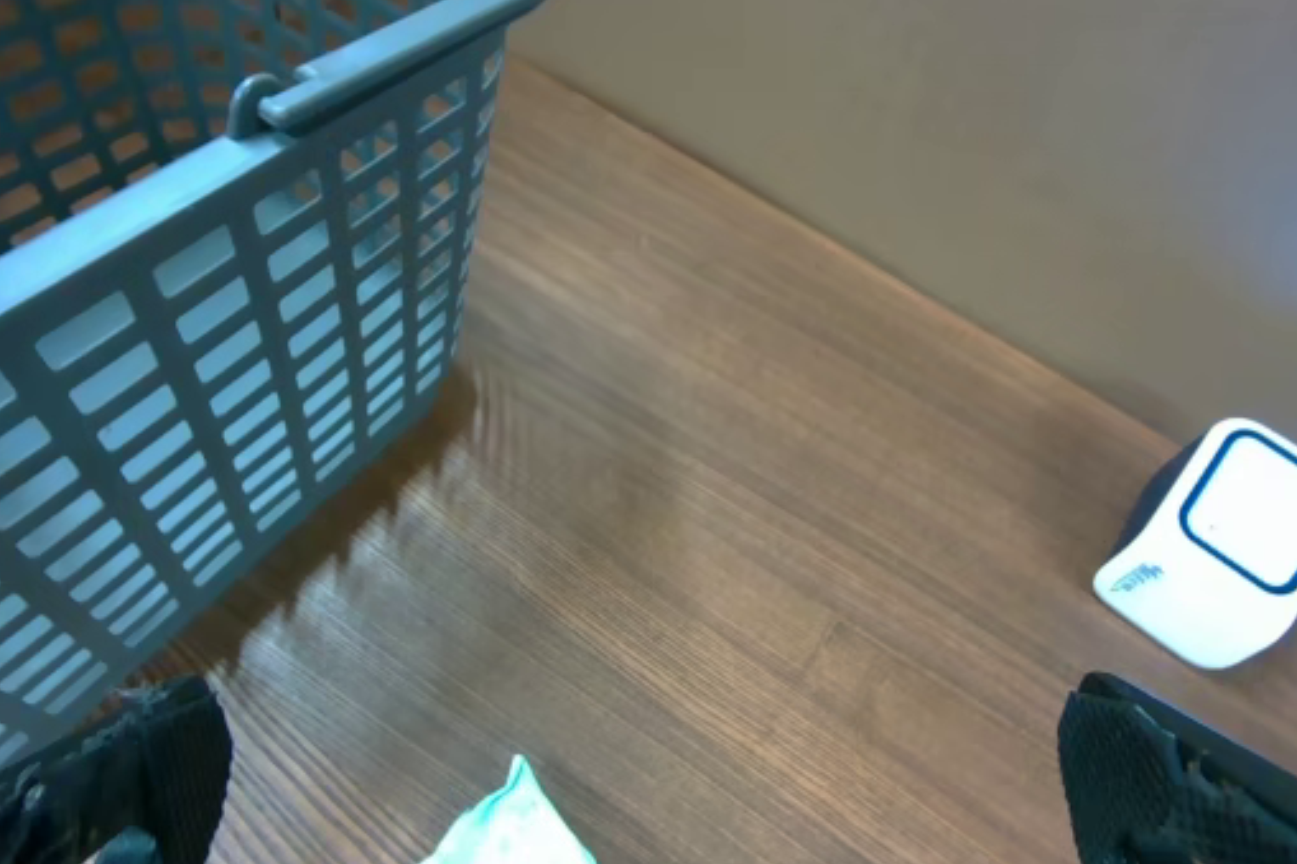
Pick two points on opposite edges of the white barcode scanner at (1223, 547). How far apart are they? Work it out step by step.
True size ≈ 14.2 cm
Edge pixels: (1160, 644), (1293, 444)
Apparent size = sqrt((1293 - 1160)^2 + (644 - 444)^2) = 240 px
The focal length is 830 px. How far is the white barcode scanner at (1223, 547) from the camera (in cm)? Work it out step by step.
Depth = focal length * true size / apparent size = 830 * 14.2 / 240 = 49.1 cm
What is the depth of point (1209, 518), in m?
0.474
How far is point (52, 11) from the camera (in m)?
0.410
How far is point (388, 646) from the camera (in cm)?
42.4
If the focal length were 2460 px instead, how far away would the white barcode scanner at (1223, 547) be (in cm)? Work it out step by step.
Depth = focal length * true size / apparent size = 2460 * 14.2 / 240 = 145.6 cm
